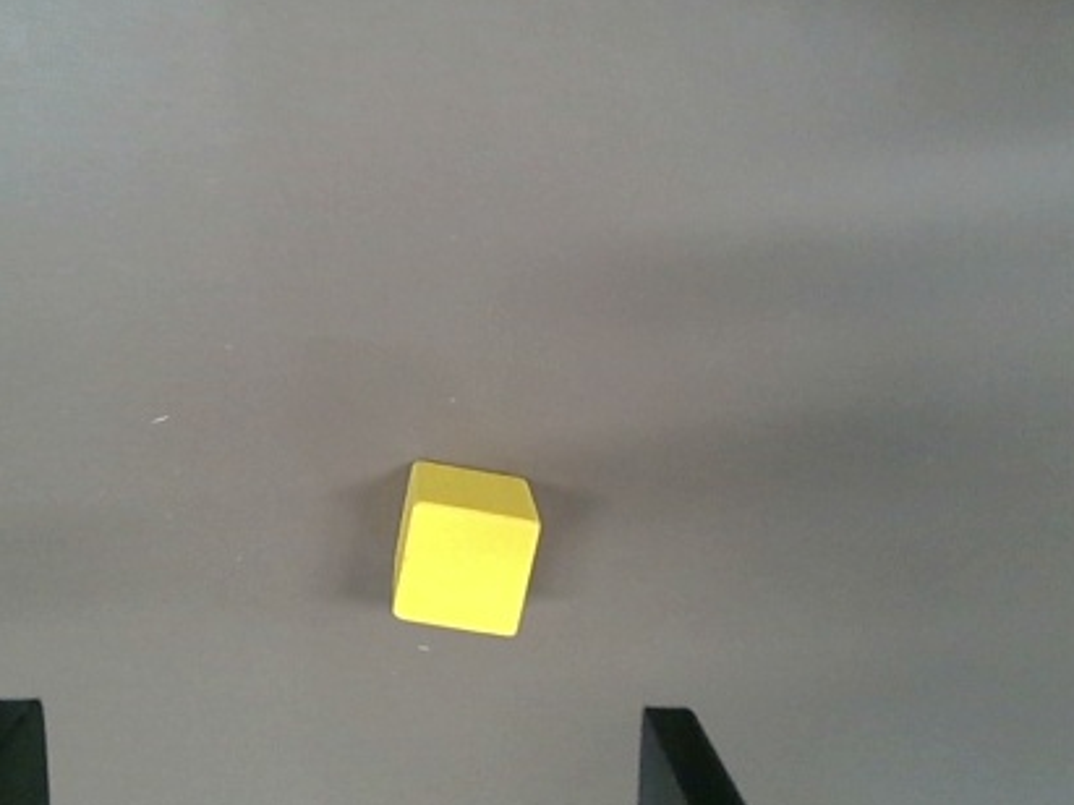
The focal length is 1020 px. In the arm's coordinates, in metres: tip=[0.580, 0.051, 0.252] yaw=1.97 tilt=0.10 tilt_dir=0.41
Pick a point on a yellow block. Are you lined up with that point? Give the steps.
Yellow block: at (469, 518)
Where the gripper would land: (386, 375)
Offset right in the picture ≈ 0.031 m
Offset up in the picture ≈ -0.045 m
Picture right, in the arm's axes = (cos(yaw), sin(yaw)) = (cos(1.97), sin(1.97)) = (-0.389, 0.921)
Picture up, in the arm's axes = (-sin(yaw), cos(yaw)) = (-0.921, -0.389)
Move = offset right · picture right + offset up · picture up = 0.031 · (-0.389, 0.921) + (-0.045) · (-0.921, -0.389) = (0.029, 0.046) m
New position = tip + move = (0.580, 0.051) + (0.029, 0.046) = (0.609, 0.097) m
Distance to move = √(0.029² + 0.046²) = 0.054 m
Lined up (within 0.02 m)? 0.054 ≥ 0.02, so no
